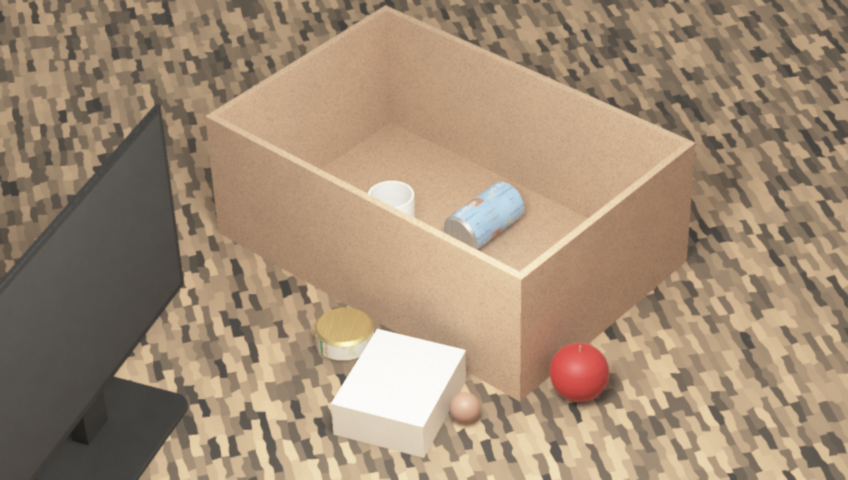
What depth does the camera see the box near (399, 393) at in m?
2.64
How long would a straight line from the box near (399, 393) to the monitor near (92, 324) be in m?
0.42
To grasp the can near (343, 333), what opening width is needed in m?
0.08
Tell me if the box near (399, 393) would slide into a 0.075 meters opening without touching the sides. Write 1 for yes and 0 for no.
0
